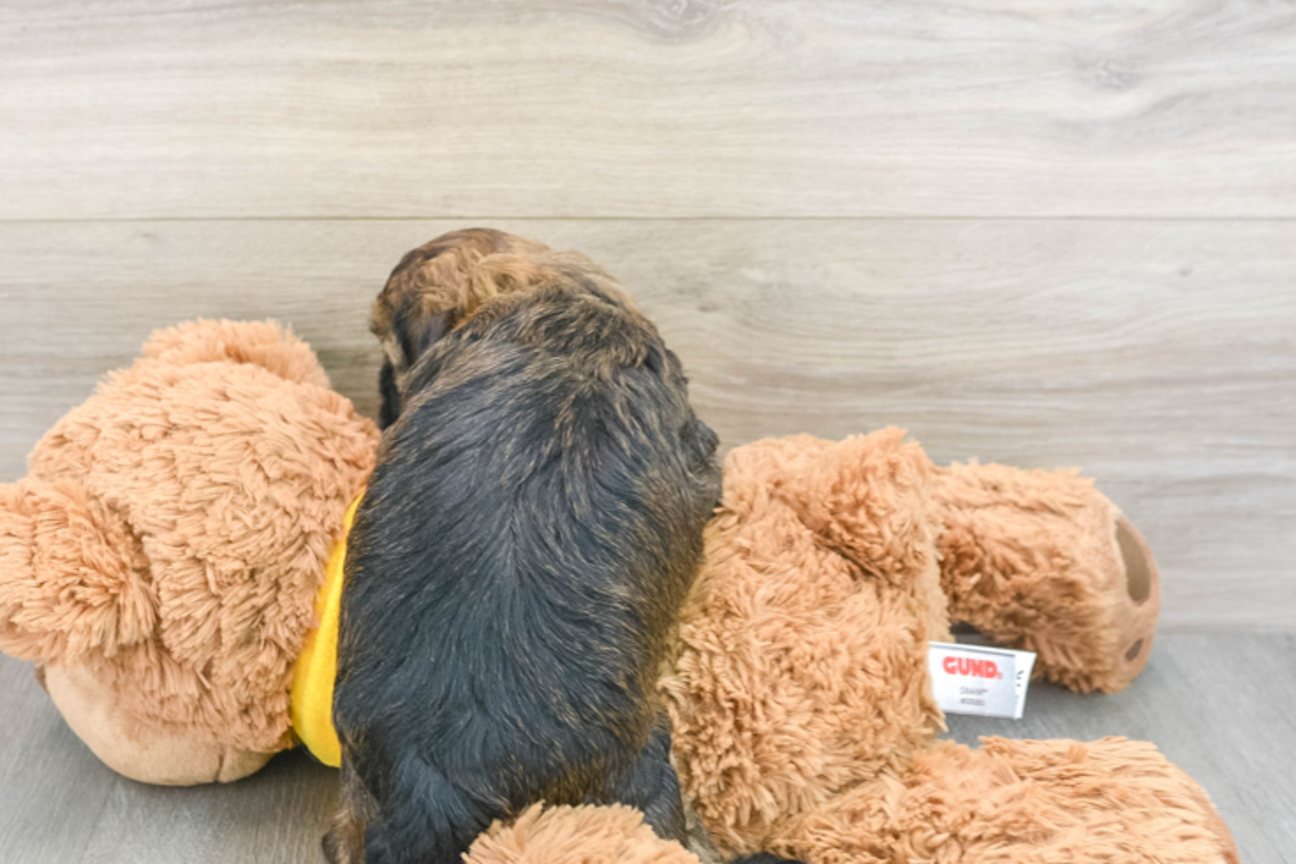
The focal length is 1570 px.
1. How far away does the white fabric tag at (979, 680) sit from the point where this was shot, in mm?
645
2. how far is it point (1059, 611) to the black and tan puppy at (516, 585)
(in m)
0.265
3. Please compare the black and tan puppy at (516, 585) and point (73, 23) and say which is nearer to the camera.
black and tan puppy at (516, 585)
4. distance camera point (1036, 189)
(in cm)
63.5
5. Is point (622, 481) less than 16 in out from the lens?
no
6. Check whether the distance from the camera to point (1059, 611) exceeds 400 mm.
yes
